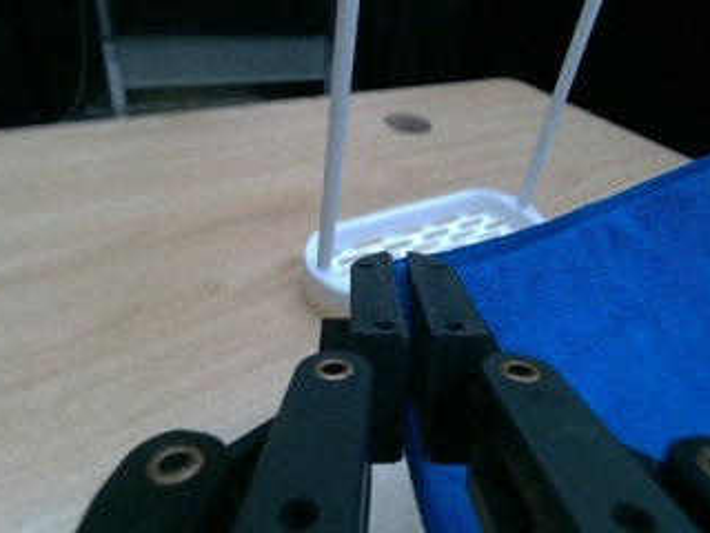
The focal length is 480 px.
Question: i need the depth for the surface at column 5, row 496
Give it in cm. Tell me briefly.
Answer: Its depth is about 16.8 centimeters.

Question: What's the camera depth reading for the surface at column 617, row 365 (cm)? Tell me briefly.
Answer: About 16.0 centimeters.

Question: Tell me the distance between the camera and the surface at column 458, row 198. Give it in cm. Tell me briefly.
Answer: About 32.9 centimeters from the camera.

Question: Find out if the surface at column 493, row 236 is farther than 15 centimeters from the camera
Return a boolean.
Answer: true

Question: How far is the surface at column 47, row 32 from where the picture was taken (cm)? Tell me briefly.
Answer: Around 151.7 centimeters.

